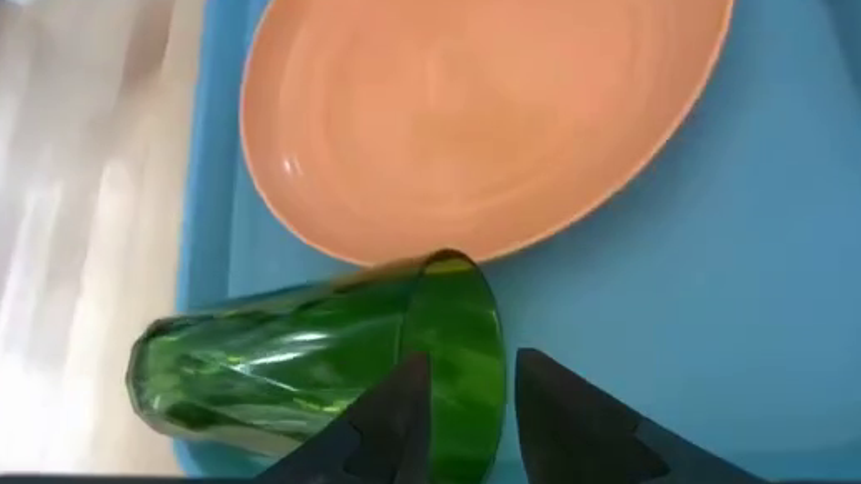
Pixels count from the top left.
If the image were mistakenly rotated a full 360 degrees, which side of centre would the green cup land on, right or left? left
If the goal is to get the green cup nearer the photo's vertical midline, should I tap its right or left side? left
